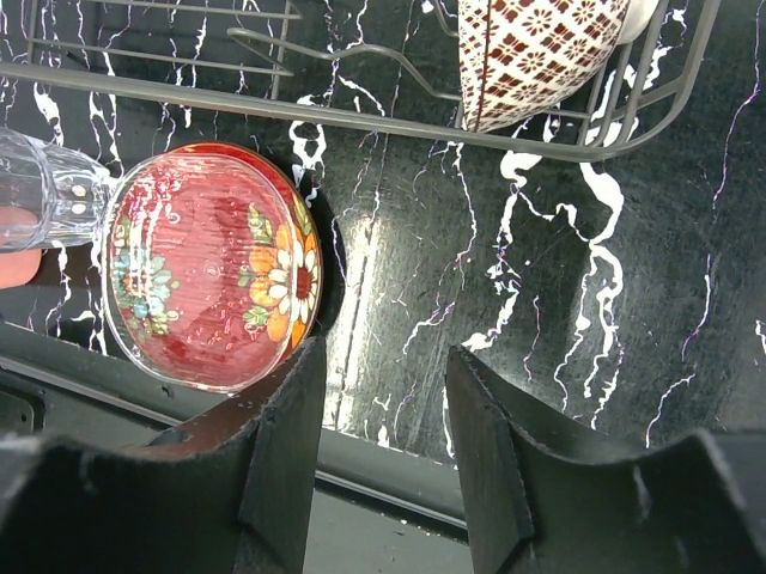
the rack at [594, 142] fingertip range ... 7 inches
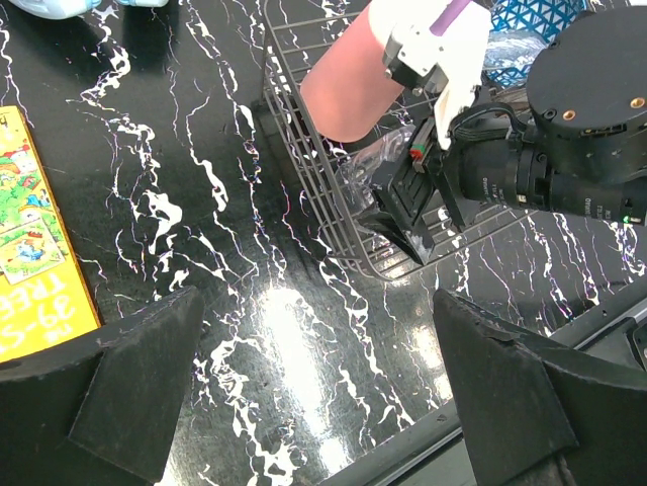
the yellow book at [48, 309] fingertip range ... 10 inches
